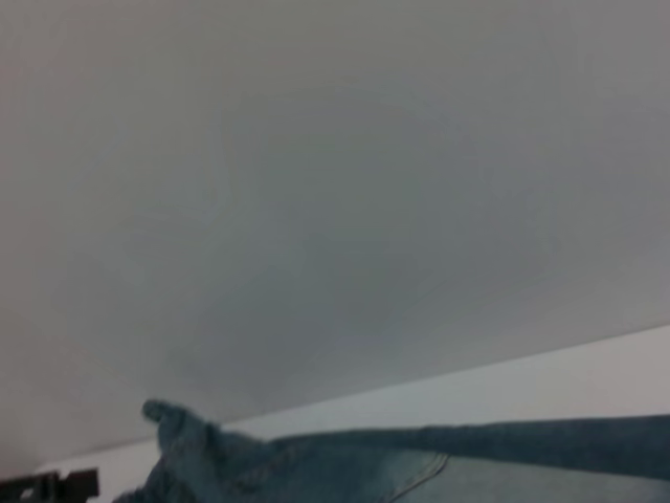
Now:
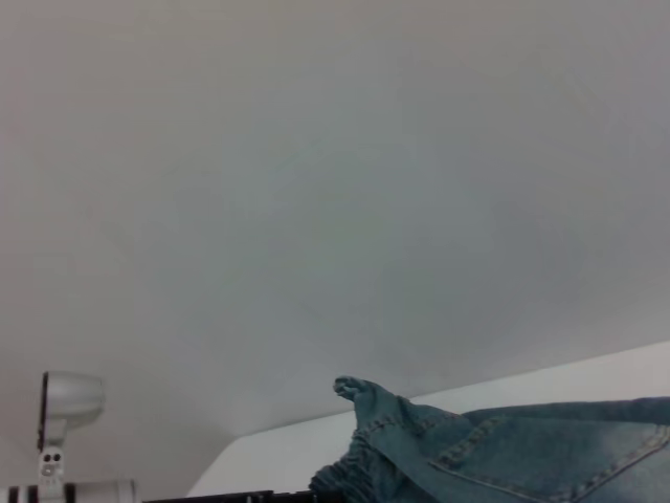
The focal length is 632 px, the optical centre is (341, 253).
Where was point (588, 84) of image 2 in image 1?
[390, 131]
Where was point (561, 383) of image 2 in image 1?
[367, 408]
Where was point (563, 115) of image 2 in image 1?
[369, 158]
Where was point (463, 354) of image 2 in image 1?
[280, 379]
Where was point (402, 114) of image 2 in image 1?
[220, 140]
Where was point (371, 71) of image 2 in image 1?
[189, 94]
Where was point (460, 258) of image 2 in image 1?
[277, 285]
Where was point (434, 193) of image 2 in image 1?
[253, 220]
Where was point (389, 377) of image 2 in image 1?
[208, 401]
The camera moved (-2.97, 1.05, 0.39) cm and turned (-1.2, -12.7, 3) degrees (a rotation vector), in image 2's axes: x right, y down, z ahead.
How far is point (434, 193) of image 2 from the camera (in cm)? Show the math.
Match in image 1: (253, 220)
Lens distortion: small
With the camera's turn undone = (253, 220) rotated by (1.2, 12.7, -3) degrees = (392, 208)
Parallax in x = 392 - 434 = -42 px
Pixels from centre = 392 - 341 = 51 px
Depth = (focal length * move right - pixels from centre * move ahead) / parallax = (632 * (-2.97) - 51 * 0.39) / (-42) = (-1877.04 - 19.89) / (-42) = -1896.93 / (-42) = 45.2 cm
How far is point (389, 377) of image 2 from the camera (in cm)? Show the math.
Match in image 1: (208, 401)
Lens distortion: small
With the camera's turn undone = (208, 401) rotated by (1.2, 12.7, -3) degrees = (358, 387)
Parallax in x = 358 - 389 = -31 px
Pixels from centre = 358 - 341 = 17 px
Depth = (focal length * move right - pixels from centre * move ahead) / parallax = (632 * (-2.97) - 17 * 0.39) / (-31) = (-1877.04 - 6.63) / (-31) = -1883.67 / (-31) = 60.8 cm
